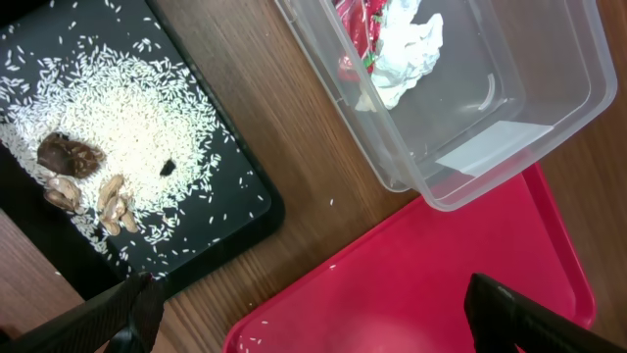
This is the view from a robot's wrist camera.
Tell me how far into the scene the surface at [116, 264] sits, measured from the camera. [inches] 11.9 in.
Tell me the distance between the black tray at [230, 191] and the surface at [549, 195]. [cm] 36.6 cm.
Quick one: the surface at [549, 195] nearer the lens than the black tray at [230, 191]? Nope.
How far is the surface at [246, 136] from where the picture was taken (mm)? 305 mm.
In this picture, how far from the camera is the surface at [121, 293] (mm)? 78 mm.
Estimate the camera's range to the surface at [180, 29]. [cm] 27.9 cm.
